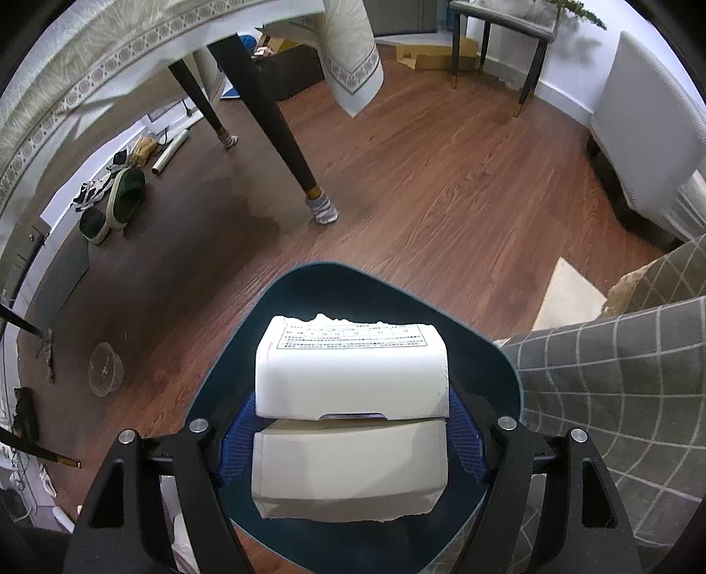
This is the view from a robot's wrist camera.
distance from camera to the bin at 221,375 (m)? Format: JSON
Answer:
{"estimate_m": 0.199}
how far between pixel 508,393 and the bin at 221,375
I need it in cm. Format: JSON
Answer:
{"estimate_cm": 23.1}
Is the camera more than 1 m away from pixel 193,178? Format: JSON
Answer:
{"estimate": false}
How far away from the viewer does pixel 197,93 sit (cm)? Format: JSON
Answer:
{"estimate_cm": 51.2}
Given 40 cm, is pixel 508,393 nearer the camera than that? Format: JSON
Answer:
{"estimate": true}
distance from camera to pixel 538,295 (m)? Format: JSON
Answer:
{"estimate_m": 0.482}
